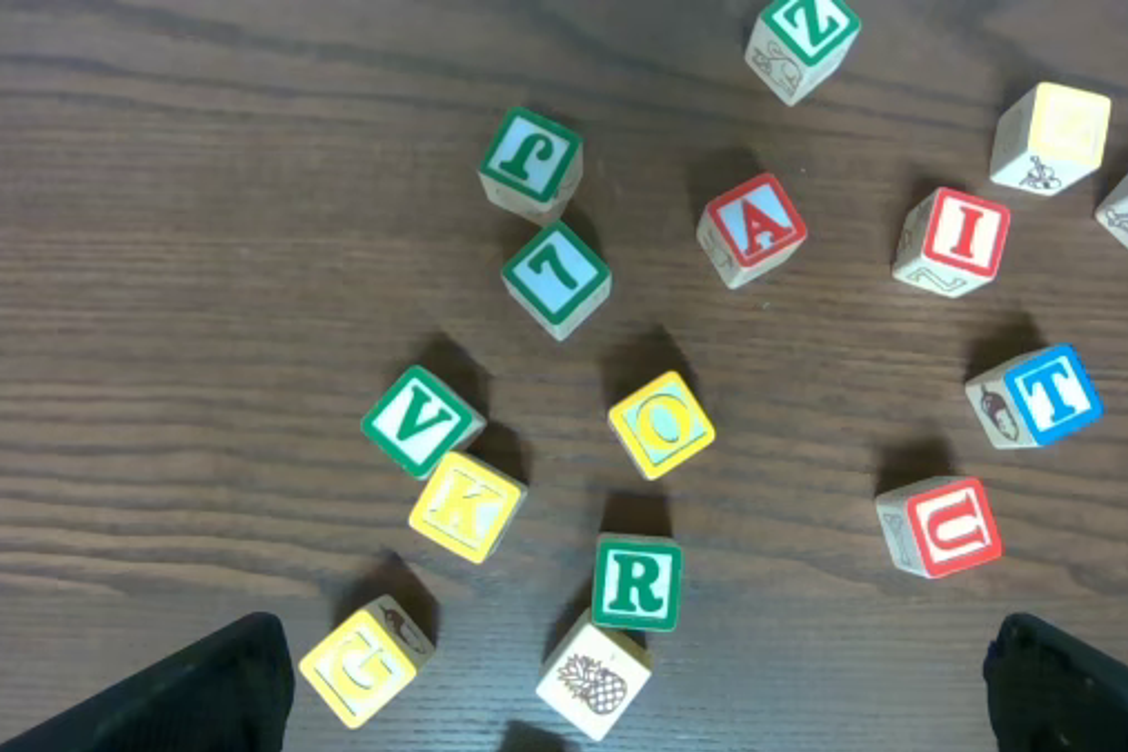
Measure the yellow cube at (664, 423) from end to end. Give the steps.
Real size ≈ 3.0 cm
Endpoints: (625, 449), (696, 403)
Size in the image = √((696 - 625)² + (449 - 403)²) = 85 px
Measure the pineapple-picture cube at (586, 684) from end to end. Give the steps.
Real size ≈ 3.4 cm
Endpoints: (563, 714), (624, 635)
Size in the image = √((624 - 563)² + (714 - 635)²) = 100 px
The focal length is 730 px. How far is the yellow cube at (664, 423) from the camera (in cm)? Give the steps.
Distance from the camera = focal length · real size / size in the image = 730 · 3.0 / 85 = 25.8 cm
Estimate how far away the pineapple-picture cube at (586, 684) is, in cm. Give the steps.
Distance from the camera = focal length · real size / size in the image = 730 · 3.4 / 100 = 24.8 cm
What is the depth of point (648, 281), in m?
0.294
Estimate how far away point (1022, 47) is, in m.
0.312
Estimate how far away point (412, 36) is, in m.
0.299
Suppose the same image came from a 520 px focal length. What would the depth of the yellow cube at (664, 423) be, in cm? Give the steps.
Distance from the camera = focal length · real size / size in the image = 520 · 3.0 / 85 = 18.4 cm
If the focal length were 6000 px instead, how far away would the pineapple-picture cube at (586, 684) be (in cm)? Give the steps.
Distance from the camera = focal length · real size / size in the image = 6000 · 3.4 / 100 = 204.0 cm
